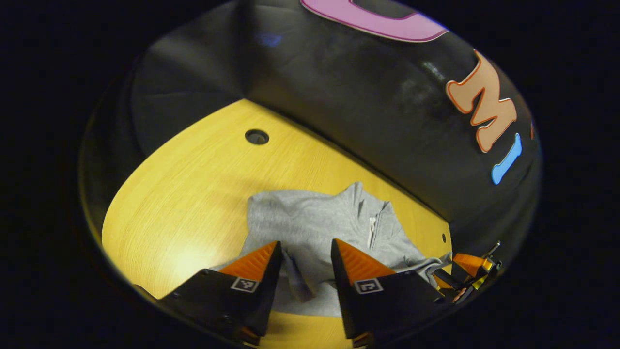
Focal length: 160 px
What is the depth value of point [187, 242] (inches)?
5.3in.
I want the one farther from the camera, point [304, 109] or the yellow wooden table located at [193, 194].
Point [304, 109].
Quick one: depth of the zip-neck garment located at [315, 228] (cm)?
21.7cm.
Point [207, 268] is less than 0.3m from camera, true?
Yes.
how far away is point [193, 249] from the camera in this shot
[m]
0.134m.
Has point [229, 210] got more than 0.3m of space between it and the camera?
No.
